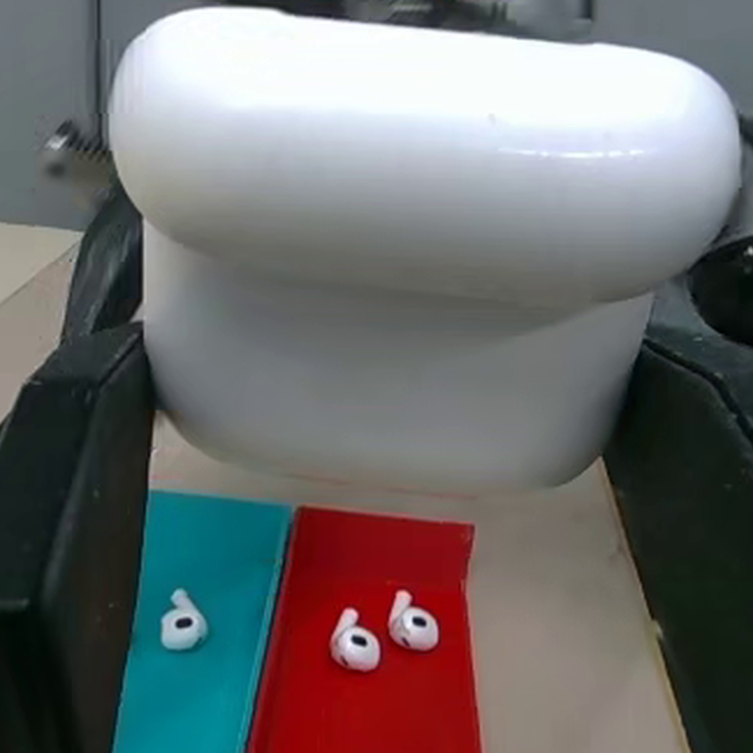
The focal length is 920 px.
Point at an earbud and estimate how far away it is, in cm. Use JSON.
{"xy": [353, 645], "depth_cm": 31.3}
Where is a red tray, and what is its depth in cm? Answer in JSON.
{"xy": [344, 740], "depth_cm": 28.5}
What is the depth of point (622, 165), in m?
0.071
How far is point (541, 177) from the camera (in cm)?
7.1
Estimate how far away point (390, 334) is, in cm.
8.6
